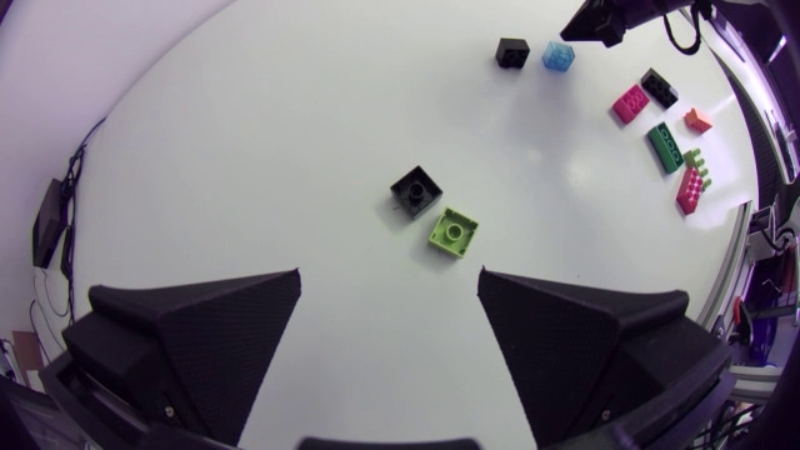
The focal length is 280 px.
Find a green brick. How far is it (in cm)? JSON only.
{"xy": [454, 230], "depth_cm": 23.0}
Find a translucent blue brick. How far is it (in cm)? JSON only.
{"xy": [559, 55], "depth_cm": 25.3}
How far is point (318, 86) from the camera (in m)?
0.296
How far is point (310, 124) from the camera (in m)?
0.283
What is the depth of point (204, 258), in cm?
25.7
